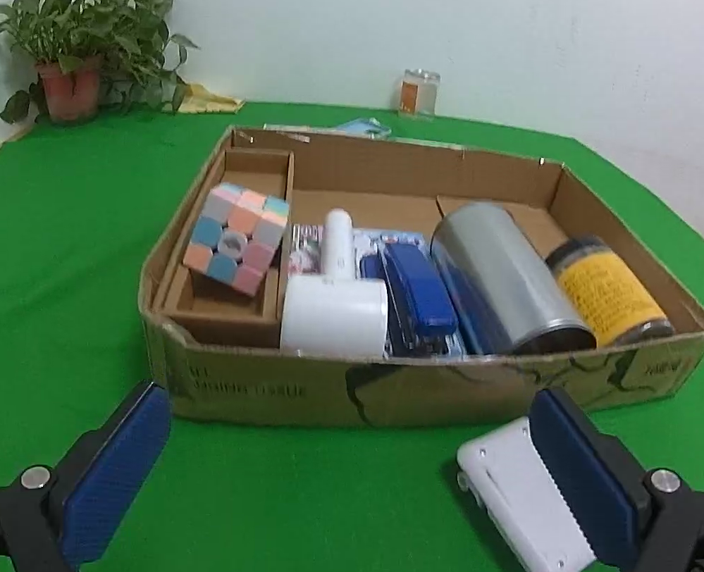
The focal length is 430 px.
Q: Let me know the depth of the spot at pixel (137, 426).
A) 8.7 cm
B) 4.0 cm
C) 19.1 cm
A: A
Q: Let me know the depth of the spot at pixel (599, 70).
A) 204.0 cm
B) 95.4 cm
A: B
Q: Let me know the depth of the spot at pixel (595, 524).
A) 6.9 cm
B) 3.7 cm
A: A
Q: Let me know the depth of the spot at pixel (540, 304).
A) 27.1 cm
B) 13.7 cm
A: A
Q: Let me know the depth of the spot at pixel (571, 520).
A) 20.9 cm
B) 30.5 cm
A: A
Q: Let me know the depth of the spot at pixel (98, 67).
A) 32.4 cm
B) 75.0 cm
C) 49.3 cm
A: B
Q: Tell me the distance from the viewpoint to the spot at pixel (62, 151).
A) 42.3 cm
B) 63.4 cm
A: B
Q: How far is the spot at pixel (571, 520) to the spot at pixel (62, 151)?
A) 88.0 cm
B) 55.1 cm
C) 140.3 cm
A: A
